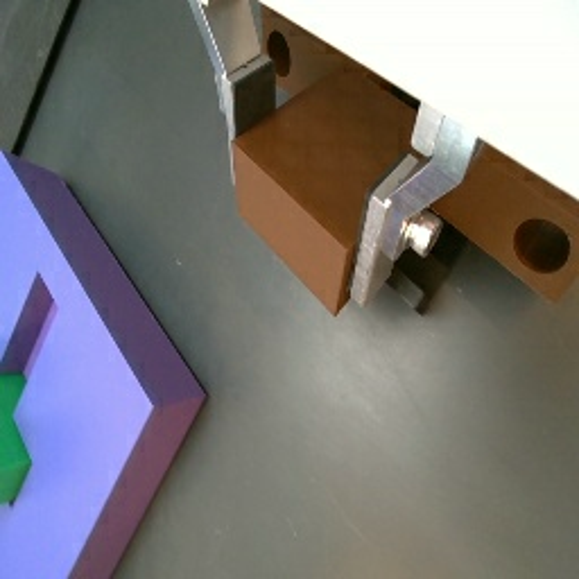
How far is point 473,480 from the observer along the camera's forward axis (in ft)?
0.583

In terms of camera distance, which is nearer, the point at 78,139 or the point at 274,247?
the point at 274,247

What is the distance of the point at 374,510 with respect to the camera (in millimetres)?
197

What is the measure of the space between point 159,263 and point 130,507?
0.134m

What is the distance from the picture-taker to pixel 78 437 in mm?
226

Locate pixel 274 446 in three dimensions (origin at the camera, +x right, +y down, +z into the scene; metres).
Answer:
(-0.005, 0.074, 0.226)

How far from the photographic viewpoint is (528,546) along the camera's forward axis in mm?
166

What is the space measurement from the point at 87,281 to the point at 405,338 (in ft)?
0.690

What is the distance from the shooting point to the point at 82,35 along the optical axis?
1.130 ft

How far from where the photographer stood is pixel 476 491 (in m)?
0.177

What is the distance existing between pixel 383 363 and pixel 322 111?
0.353 feet

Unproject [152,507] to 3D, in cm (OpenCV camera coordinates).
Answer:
(-9.8, 12.2, 26.4)

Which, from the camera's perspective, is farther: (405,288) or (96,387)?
(96,387)

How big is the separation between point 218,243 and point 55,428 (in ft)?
0.474

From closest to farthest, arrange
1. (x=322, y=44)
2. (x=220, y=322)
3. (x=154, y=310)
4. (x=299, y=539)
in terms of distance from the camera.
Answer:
1. (x=322, y=44)
2. (x=299, y=539)
3. (x=220, y=322)
4. (x=154, y=310)

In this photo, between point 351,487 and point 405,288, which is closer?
point 405,288

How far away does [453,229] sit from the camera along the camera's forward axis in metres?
0.187

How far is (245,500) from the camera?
0.760ft

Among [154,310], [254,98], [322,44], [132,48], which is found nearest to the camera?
[254,98]

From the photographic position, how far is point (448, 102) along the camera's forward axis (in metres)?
0.069

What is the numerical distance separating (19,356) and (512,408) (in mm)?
339

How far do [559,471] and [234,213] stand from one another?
21.4cm

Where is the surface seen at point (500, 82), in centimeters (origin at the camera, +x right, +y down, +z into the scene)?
(3.8, -2.7, 6.1)
